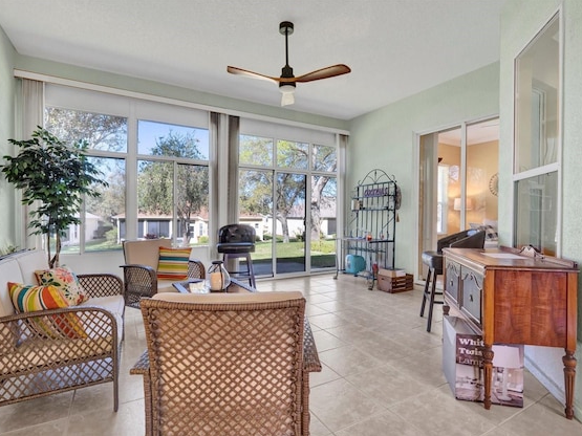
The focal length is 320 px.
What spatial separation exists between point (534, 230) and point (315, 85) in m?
3.47

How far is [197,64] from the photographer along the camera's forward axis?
414cm

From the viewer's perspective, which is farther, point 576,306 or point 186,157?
point 186,157

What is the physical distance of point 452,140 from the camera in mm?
5266

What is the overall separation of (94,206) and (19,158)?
1276mm

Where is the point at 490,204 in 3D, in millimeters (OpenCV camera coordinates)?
(3414, -224, 5509)

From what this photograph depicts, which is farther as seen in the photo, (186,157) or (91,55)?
(186,157)

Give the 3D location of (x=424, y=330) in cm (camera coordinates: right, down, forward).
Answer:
(135, 115, 325)

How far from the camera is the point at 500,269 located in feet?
6.18

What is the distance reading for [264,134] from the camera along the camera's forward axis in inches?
226

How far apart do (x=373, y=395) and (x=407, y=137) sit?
4410 millimetres

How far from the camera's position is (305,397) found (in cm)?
119

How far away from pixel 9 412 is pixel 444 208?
581cm

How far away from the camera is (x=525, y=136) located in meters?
2.70

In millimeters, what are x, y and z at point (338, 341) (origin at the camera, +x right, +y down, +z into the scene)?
(438, 1153, 2974)

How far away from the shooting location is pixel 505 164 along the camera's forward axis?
291 cm

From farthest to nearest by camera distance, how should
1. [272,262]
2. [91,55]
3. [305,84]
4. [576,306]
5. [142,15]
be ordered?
[272,262] > [305,84] > [91,55] > [142,15] > [576,306]

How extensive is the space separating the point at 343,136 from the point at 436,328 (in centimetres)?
434

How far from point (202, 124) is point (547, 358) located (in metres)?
4.97

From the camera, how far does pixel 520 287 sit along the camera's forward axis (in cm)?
189

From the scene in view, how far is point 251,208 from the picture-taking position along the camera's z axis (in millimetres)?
5666

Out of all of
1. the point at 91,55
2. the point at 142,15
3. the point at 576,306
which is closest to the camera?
the point at 576,306

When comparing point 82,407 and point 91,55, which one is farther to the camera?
point 91,55
